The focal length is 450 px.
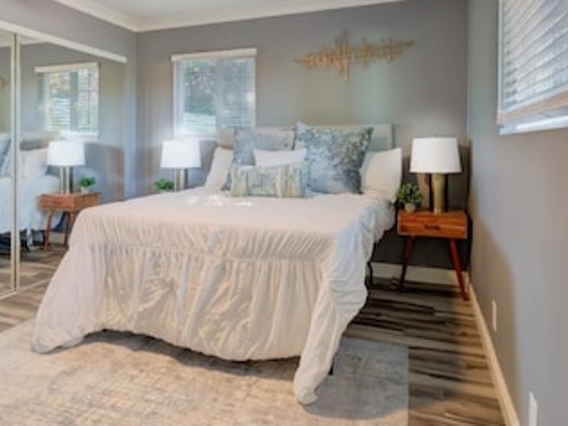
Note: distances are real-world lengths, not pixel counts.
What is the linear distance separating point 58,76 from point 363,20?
2.83m

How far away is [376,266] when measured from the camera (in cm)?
419

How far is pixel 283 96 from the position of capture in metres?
4.32

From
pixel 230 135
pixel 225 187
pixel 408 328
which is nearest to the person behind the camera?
pixel 408 328

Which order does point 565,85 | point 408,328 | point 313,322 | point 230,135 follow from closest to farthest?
point 565,85 → point 313,322 → point 408,328 → point 230,135

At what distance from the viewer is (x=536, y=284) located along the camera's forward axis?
164cm

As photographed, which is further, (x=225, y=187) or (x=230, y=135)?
(x=230, y=135)

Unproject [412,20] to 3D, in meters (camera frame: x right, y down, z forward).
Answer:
(1.08, -1.68, 3.94)

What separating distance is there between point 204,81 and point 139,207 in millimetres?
2408

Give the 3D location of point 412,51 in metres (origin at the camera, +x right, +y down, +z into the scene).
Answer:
(1.08, -1.42, 3.98)

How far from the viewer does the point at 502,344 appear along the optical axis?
7.33 ft

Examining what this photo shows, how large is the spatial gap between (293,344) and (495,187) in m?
1.33

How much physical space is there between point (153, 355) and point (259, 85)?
282 cm

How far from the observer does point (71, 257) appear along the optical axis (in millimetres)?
2460

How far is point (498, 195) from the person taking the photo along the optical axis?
2.41 meters

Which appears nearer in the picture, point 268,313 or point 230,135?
point 268,313

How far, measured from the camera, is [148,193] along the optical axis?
4854 millimetres

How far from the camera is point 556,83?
4.88 feet

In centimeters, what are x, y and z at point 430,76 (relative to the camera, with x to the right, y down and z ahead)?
(122, -119, 397)

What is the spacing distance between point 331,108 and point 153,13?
2047 millimetres

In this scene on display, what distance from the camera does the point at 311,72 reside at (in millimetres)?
4233

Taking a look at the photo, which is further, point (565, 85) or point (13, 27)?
point (13, 27)

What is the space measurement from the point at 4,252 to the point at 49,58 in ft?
5.62
